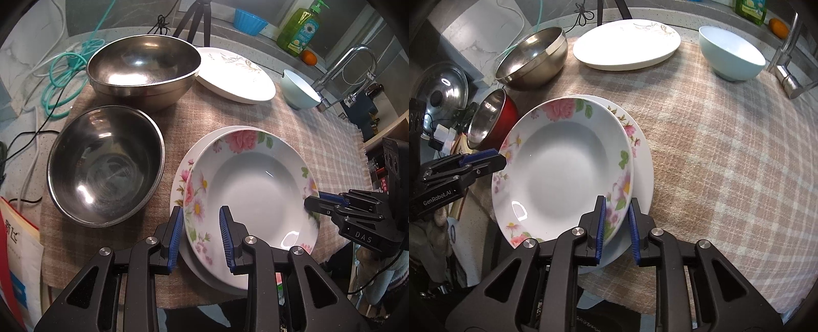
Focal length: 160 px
the checked cloth @ 728,158 depth (from camera) (inches) ... 5.7
depth of the white plate @ 626,45 (inches) ... 9.2
the deep flowered plate @ 565,166 camera depth (inches) ... 6.7
pixel 638,147 or pixel 512,83 farther away ... pixel 512,83
the flatter flowered plate @ 642,164 range from camera (inches) ... 5.4
pixel 566,69 camera range (inches) ... 9.5
the checked cloth @ 728,158–pixel 566,69 distance (inches) ... 11.3
pixel 560,50 z-depth (inches) ... 7.5
